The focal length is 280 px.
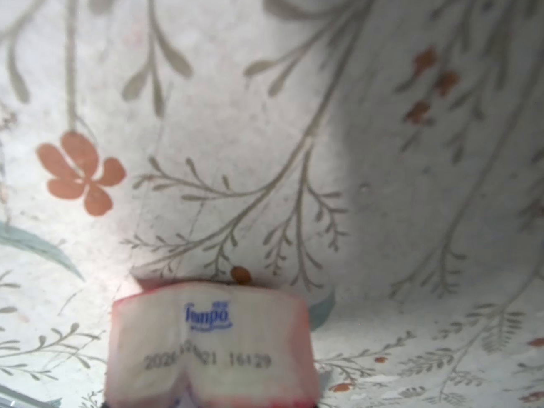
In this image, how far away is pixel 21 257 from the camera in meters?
0.06

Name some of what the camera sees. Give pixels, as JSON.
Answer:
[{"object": "pink-and-white packet", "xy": [210, 349]}]

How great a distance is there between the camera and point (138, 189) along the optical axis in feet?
0.19

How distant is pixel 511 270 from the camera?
10.0cm

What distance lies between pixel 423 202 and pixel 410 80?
0.03 metres

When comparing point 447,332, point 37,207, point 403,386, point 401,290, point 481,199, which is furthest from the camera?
point 403,386

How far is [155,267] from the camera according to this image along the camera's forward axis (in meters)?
0.07

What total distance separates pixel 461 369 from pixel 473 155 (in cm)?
12.2

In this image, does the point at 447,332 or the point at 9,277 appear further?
the point at 447,332

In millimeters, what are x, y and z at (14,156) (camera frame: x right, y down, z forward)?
(-51, -9, 46)

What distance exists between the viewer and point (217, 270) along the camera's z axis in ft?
0.26

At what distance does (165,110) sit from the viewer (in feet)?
0.16

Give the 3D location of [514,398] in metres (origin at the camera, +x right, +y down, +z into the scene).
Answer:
(0.131, 0.102, 0.188)

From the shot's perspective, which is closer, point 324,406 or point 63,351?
point 63,351

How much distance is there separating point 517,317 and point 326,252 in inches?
3.37

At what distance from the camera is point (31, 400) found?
120mm

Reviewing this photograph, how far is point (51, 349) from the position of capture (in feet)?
0.30
